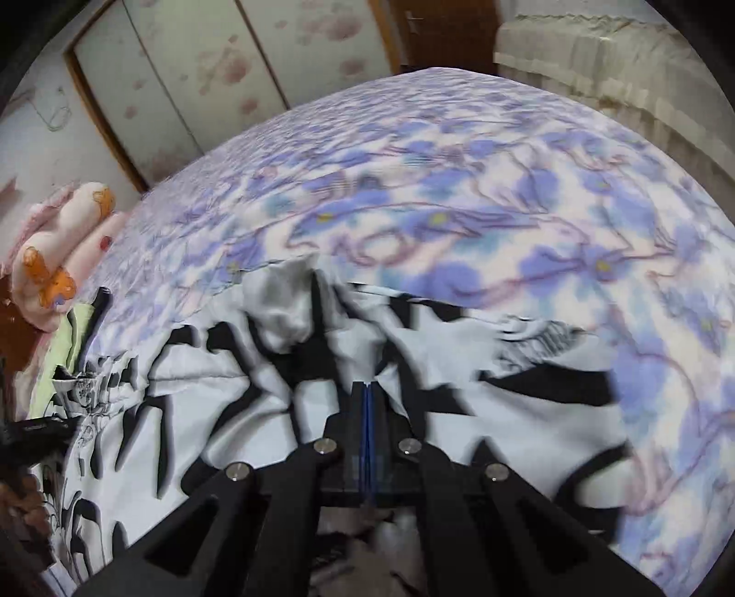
Is the spot at (173, 308) nearer the camera than the spot at (438, 304) is?
=> nope
Is the spot at (458, 369) nearer the camera than the spot at (179, 253) is?
=> yep
Is the spot at (440, 368) nearer the camera than the spot at (511, 215) is?
=> yep
Quick one: depth of the spot at (240, 445)? Tell me briefly.
=> The depth is 12.0 centimetres.
How long would a straight line from the spot at (440, 368) to the spot at (458, 369) be? Tell me briefly.
=> I'd say 0.8 centimetres.
